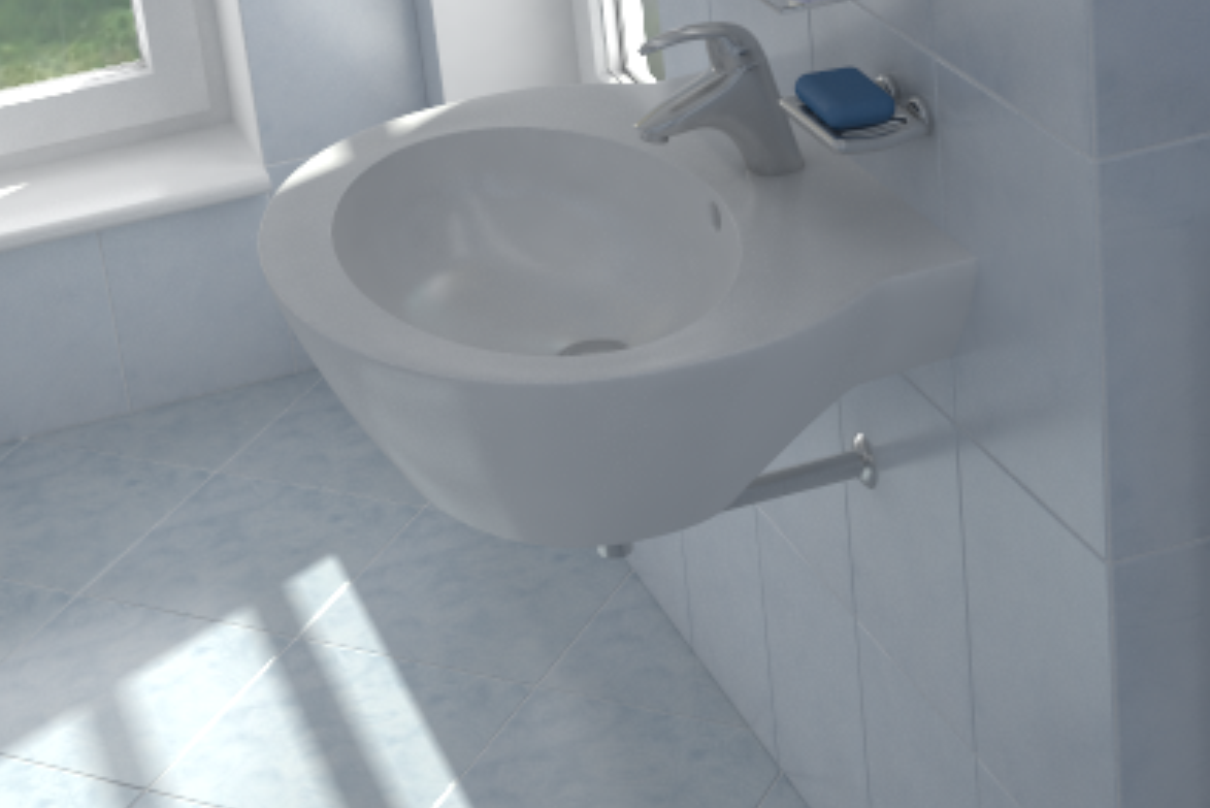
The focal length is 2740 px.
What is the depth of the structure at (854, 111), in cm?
225.5
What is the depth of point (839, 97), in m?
2.23
